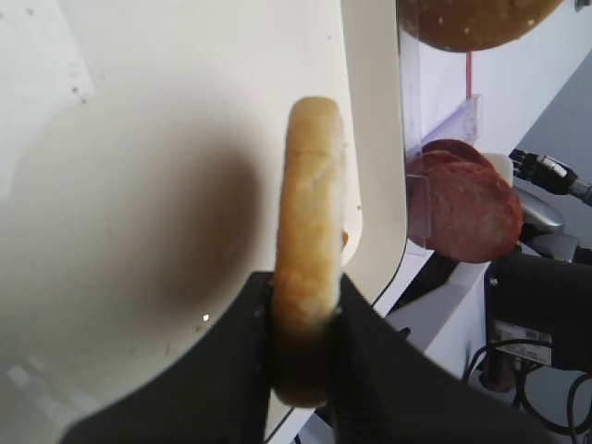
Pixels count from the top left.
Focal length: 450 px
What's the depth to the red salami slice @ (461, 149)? 0.267 m
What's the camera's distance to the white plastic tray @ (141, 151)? 0.140 m
